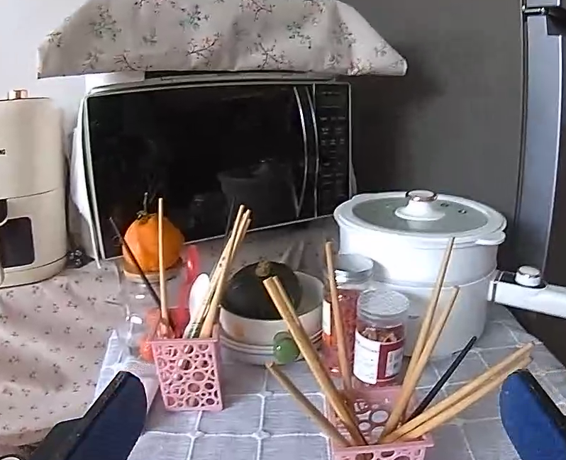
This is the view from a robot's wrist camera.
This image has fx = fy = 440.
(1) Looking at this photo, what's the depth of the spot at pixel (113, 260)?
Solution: 617 mm
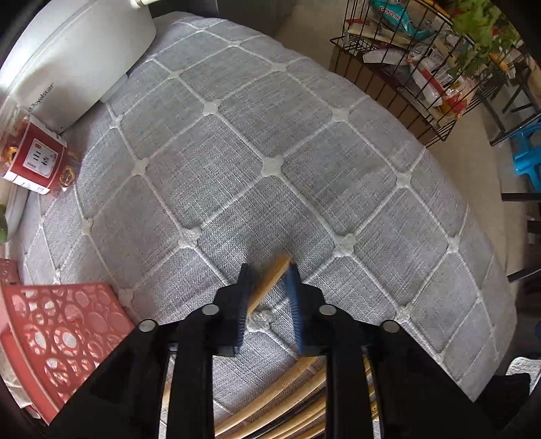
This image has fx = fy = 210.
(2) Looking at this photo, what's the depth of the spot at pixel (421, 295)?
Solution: 124 mm
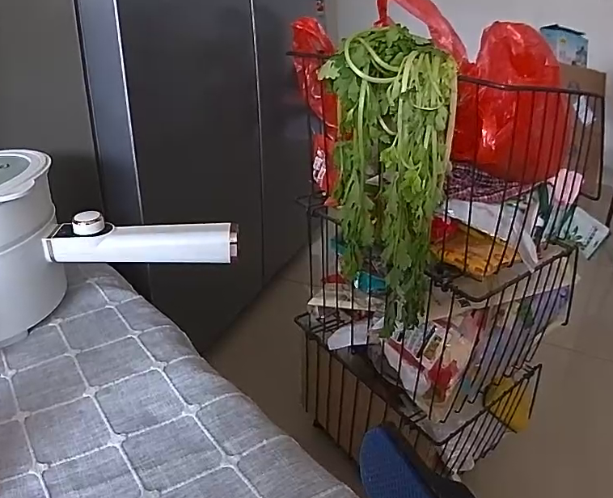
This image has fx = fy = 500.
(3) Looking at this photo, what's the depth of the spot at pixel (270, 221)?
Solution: 1124 mm
